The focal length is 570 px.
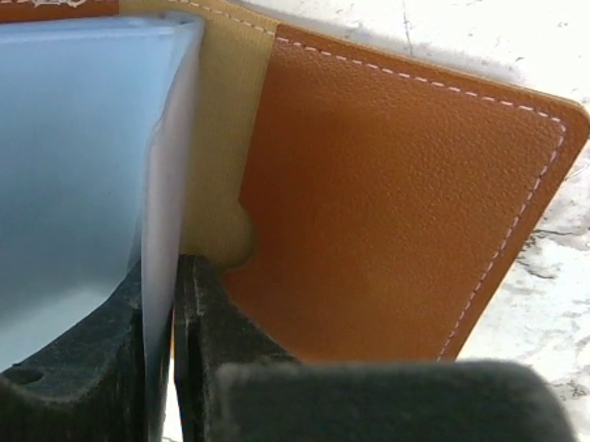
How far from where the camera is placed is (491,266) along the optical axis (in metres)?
0.138

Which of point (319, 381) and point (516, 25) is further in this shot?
point (516, 25)

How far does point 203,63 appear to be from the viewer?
0.403ft

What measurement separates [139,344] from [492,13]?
9.3cm

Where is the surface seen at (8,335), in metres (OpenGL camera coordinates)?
(-0.062, -0.025, -0.115)

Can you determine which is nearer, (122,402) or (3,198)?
(122,402)

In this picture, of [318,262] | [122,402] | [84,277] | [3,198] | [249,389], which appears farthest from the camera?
[318,262]

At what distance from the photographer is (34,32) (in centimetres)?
9.4

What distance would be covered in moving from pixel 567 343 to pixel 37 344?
0.127 meters

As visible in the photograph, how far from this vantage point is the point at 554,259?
142 mm

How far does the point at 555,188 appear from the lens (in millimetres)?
129

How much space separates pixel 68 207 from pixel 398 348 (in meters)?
0.091

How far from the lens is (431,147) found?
0.126m

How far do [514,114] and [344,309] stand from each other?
0.061 meters

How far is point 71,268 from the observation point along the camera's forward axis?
11.9cm

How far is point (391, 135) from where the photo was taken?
126 millimetres

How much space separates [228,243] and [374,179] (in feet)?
0.131

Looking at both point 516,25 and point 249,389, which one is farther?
point 516,25

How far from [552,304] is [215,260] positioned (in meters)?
0.082

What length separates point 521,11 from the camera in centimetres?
11.7

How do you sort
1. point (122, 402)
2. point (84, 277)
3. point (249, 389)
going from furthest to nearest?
point (84, 277), point (122, 402), point (249, 389)

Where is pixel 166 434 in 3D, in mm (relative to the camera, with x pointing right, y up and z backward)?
(-44, -72, -189)

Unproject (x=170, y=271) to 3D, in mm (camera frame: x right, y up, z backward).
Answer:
(-29, -12, -130)
